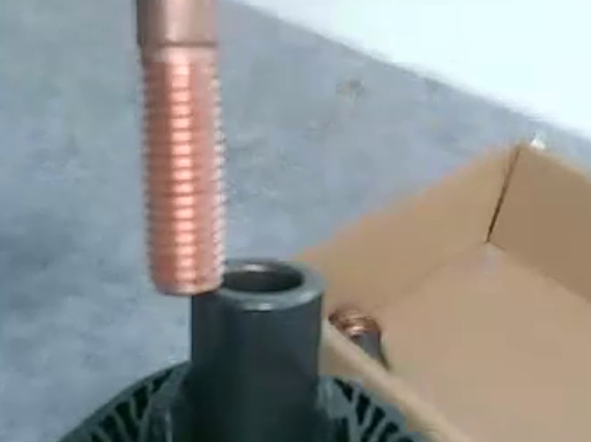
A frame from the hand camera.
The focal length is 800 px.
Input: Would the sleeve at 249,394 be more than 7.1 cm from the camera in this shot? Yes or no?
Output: Yes.
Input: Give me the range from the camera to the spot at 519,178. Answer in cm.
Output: About 32.8 cm.
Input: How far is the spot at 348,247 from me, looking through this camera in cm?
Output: About 26.1 cm.
